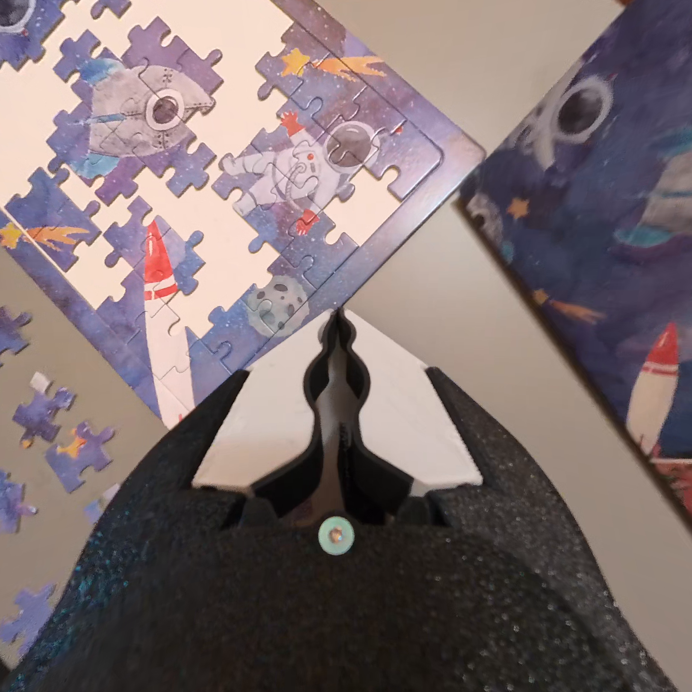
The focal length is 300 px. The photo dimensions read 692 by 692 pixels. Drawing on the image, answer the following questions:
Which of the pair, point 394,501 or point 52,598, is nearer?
point 394,501

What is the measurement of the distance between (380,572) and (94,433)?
185mm

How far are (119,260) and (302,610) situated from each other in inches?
7.43

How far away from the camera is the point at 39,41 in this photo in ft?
0.550

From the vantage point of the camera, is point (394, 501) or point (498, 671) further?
point (394, 501)

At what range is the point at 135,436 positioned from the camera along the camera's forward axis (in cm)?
16.2

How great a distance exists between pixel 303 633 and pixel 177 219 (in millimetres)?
182

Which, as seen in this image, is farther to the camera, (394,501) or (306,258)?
(306,258)

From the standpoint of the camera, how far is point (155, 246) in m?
0.162

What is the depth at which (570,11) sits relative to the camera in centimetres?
14.7

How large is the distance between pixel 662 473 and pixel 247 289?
0.213m

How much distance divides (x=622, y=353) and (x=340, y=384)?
122mm

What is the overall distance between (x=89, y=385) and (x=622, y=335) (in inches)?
10.19

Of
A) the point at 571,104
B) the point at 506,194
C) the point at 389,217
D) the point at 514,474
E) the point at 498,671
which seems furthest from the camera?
the point at 389,217

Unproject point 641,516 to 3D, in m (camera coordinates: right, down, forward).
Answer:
(0.134, 0.077, 0.143)

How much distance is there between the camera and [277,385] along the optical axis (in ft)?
0.291

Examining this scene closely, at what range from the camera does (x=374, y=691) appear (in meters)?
0.038

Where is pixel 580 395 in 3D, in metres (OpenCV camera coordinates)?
(0.110, 0.023, 0.145)

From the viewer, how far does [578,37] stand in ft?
0.480

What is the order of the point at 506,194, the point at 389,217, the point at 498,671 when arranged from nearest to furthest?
the point at 498,671
the point at 506,194
the point at 389,217

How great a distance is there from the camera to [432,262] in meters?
0.151

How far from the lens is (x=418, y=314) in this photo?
0.151 metres

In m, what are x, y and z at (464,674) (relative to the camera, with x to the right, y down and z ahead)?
(0.015, 0.041, 0.039)
